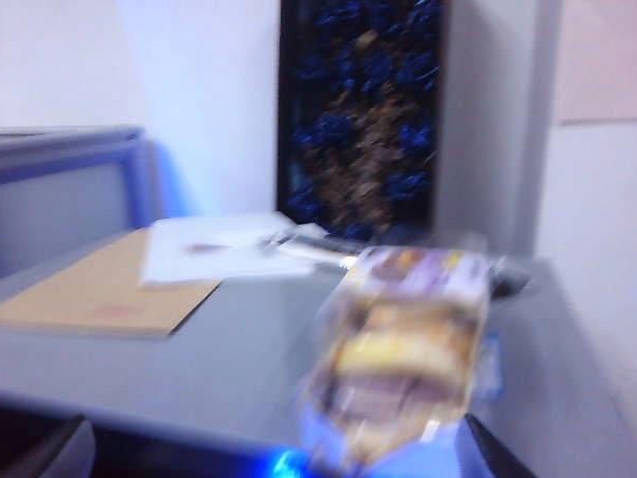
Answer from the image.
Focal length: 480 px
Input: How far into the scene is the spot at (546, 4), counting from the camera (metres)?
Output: Depth: 0.566 m.
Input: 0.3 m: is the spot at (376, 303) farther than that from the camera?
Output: no
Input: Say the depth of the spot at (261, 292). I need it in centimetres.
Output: I'd say 36.2 cm.
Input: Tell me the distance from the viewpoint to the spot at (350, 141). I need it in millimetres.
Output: Depth: 645 mm.
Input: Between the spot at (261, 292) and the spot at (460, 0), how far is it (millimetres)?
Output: Looks like 530 mm.
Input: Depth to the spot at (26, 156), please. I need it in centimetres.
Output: It's about 59.6 cm away.
